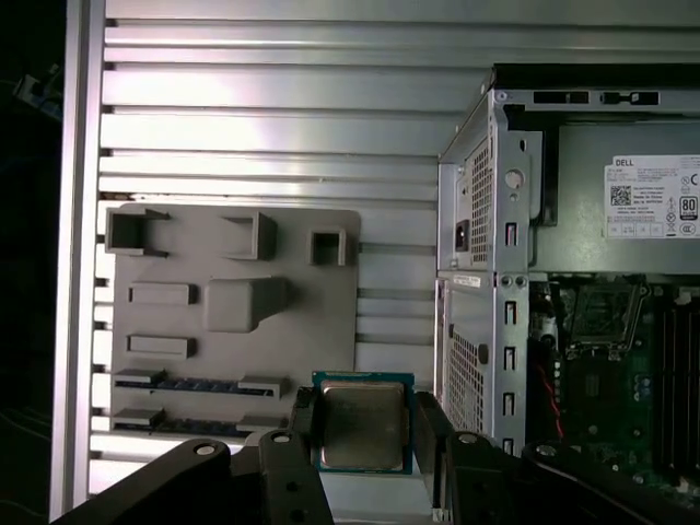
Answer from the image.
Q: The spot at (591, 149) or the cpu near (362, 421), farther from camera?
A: My answer is the spot at (591, 149).
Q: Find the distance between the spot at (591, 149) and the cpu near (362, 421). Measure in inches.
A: That's roughly 7.0 in.
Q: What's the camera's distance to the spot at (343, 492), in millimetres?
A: Maybe 379 mm.
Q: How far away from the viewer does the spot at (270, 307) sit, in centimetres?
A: Approximately 32.3 cm.
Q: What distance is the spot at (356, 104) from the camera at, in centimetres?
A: 38.3 cm, roughly.
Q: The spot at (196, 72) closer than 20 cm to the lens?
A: no
